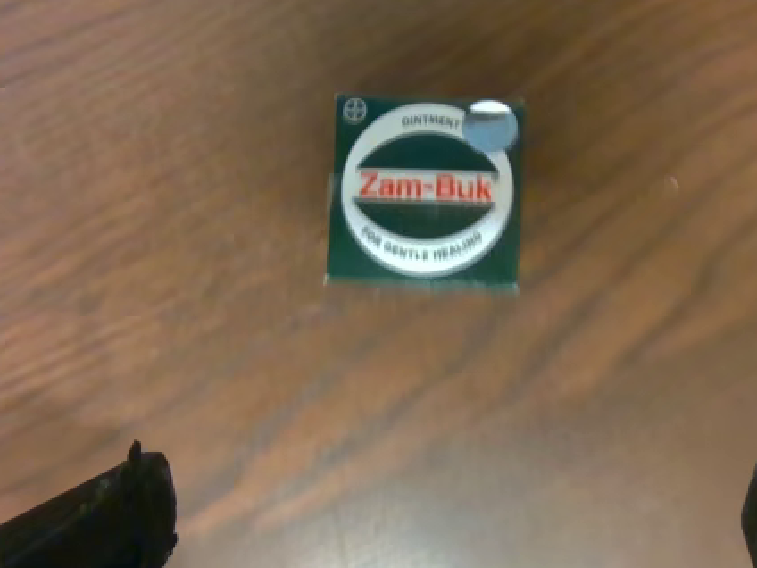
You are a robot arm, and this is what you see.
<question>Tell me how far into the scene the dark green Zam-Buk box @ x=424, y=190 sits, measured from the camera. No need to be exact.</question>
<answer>~0.19 m.</answer>
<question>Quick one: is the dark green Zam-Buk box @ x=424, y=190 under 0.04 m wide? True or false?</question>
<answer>False.</answer>
